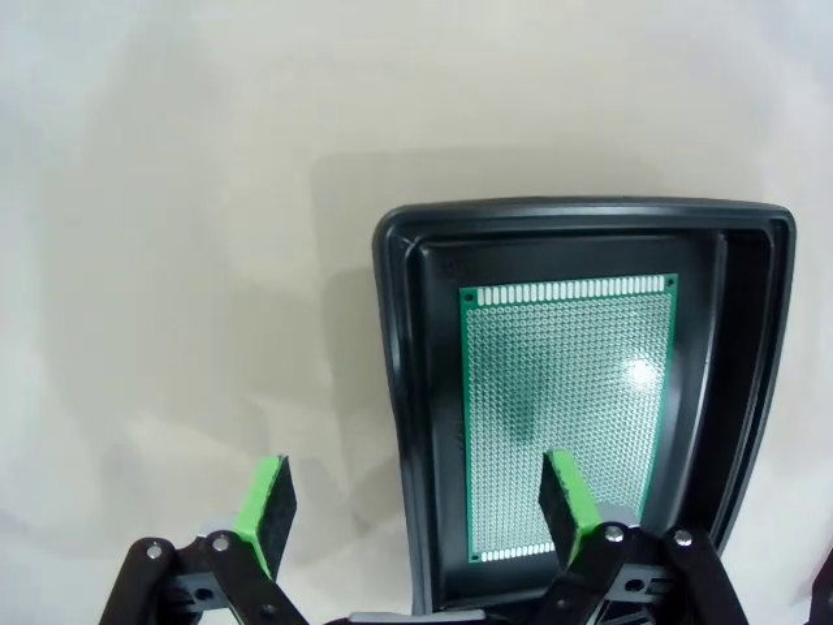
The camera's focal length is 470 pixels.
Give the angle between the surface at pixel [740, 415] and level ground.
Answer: 80 degrees
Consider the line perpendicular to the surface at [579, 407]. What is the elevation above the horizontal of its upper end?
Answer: 89 degrees
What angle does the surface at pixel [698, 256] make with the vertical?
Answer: 88 degrees
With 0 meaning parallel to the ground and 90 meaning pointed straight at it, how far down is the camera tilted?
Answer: 73 degrees
